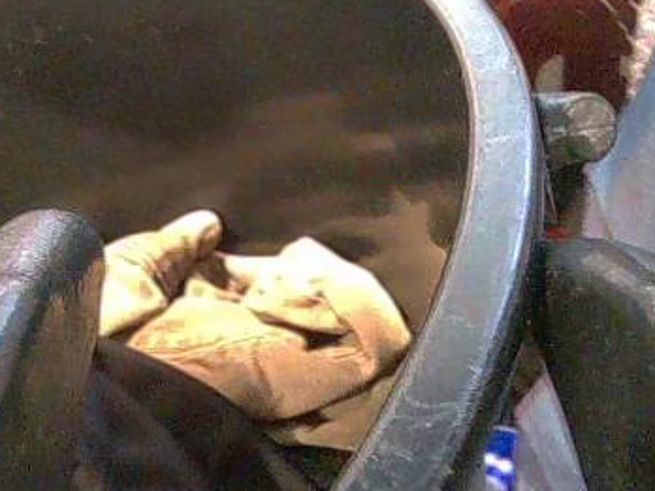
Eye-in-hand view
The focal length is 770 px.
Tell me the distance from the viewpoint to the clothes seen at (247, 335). 11.3 in.
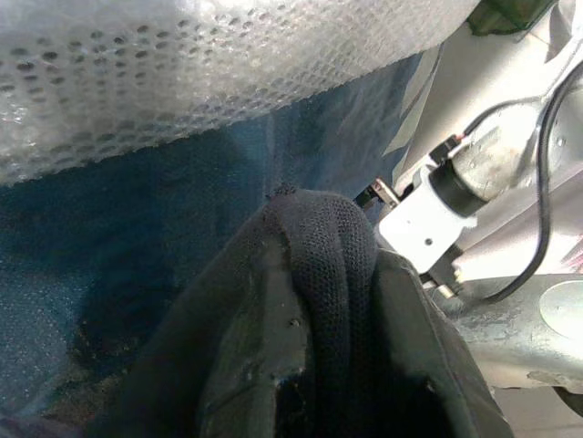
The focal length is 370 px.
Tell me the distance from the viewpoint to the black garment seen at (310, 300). 2.8 in.
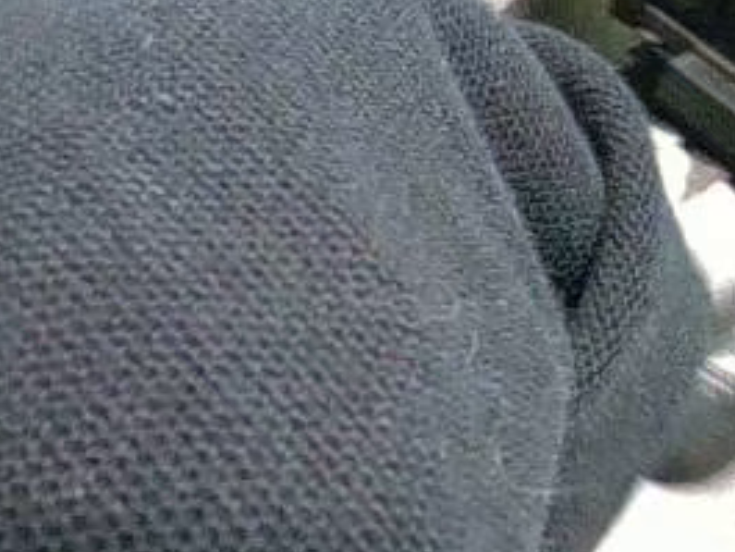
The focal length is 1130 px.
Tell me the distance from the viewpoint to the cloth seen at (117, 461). 2.1 in.
